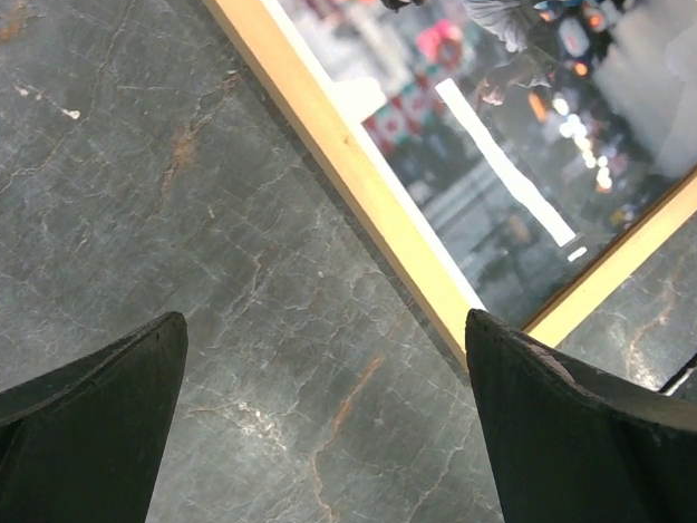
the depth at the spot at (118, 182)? 0.250m
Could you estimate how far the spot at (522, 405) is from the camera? 0.106m
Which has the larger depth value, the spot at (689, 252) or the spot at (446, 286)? The spot at (689, 252)
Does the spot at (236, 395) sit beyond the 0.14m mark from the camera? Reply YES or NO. YES
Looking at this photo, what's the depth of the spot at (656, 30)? 0.343m
